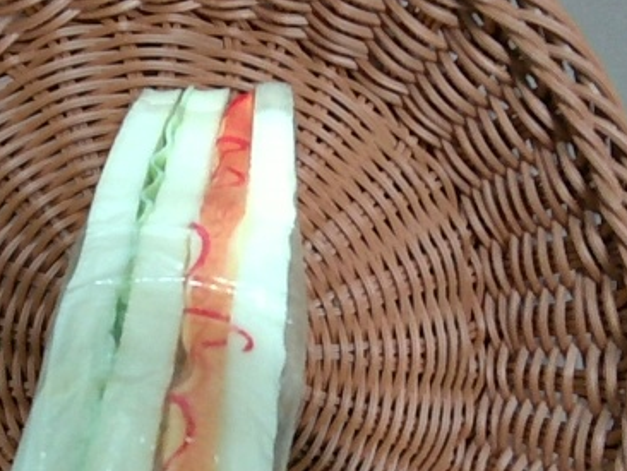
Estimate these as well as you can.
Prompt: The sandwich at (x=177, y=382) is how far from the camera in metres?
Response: Approximately 0.128 m

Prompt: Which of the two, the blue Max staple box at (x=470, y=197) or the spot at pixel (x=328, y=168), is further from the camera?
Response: I can't tell, because I don't see any blue Max staple box.

